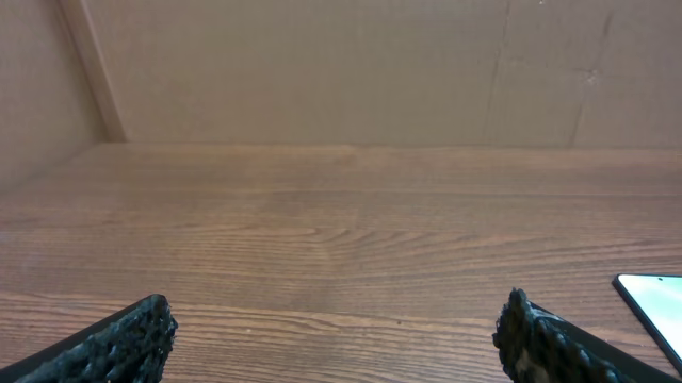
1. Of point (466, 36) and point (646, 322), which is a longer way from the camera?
I think point (466, 36).
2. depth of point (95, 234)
17 inches, roughly.
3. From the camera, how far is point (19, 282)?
Looks like 14 inches.
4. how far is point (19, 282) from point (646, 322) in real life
About 23 inches apart.
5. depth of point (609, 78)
Estimated at 21 inches.
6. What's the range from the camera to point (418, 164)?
Its depth is about 22 inches.
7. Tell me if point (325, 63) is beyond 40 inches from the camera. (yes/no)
No
